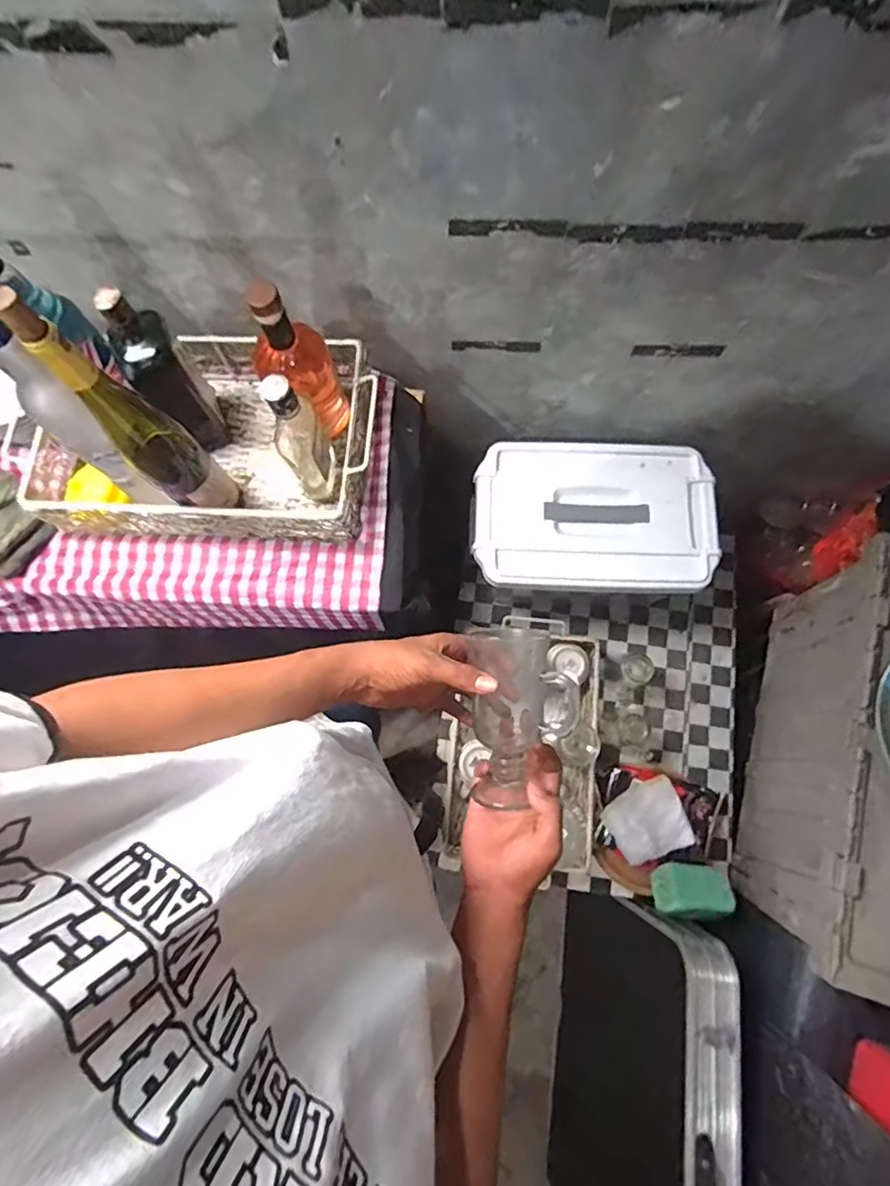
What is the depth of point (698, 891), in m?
0.82
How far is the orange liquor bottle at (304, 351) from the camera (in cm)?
67.5
